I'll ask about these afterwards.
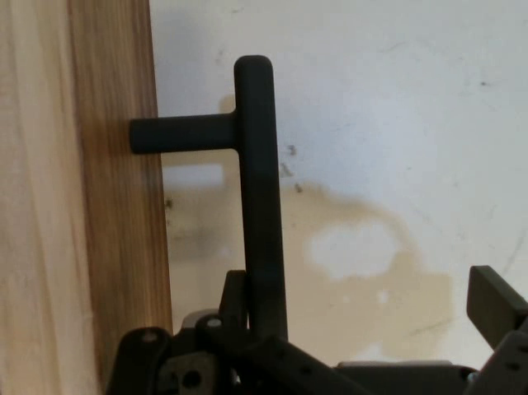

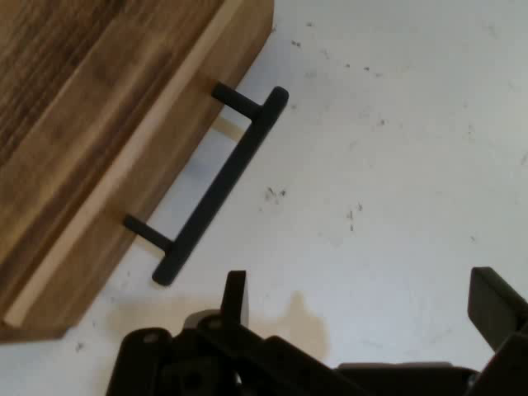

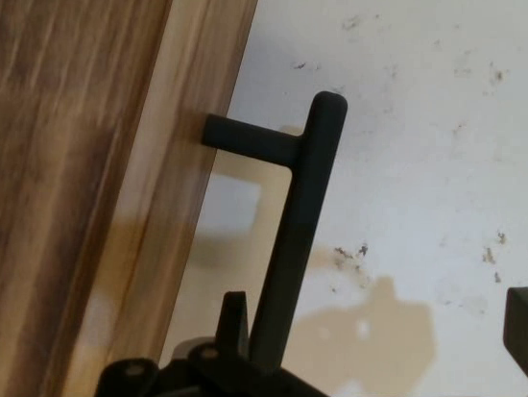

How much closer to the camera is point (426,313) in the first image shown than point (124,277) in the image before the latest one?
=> 16.8 cm.
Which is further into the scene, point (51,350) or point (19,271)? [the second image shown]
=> Point (51,350).
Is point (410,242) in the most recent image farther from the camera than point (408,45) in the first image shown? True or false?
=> True.
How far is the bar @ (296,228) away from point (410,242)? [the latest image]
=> 9.2 cm.
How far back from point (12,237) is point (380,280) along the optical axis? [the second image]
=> 13.3 cm.
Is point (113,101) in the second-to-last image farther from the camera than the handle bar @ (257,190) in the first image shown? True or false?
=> True.
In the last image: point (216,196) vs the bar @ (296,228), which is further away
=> Point (216,196).
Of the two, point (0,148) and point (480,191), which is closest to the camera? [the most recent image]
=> Point (0,148).
